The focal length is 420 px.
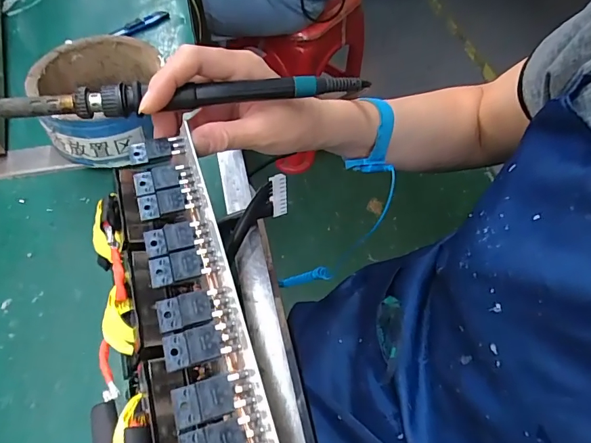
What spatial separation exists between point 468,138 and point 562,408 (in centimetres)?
25.5

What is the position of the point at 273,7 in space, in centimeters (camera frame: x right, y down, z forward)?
(-5.3, -48.8, 92.6)

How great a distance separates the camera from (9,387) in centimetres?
28.4

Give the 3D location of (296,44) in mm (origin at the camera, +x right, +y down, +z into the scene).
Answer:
(1, -456, 1054)

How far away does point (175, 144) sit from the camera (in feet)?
0.807

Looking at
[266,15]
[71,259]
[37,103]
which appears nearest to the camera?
[37,103]

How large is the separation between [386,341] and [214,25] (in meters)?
0.872

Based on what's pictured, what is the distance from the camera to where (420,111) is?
384 millimetres

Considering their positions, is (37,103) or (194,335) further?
(37,103)

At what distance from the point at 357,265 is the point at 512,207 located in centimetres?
105.1

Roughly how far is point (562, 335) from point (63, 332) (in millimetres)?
318

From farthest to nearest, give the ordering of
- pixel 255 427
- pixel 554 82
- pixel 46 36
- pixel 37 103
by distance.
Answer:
pixel 46 36 > pixel 554 82 > pixel 37 103 > pixel 255 427

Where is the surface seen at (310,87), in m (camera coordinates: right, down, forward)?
(0.009, -0.087, 0.268)

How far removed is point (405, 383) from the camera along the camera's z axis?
0.347 metres

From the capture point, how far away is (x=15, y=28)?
49.3 cm

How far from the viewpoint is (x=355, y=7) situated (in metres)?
1.122

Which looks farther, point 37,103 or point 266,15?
point 266,15

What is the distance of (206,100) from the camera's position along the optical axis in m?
0.258

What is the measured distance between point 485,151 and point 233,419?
35.5 centimetres

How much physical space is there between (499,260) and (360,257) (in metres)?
1.057

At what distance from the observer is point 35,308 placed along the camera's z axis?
31.4cm

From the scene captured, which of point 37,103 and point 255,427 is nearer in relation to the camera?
point 255,427

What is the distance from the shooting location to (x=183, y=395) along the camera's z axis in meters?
0.176
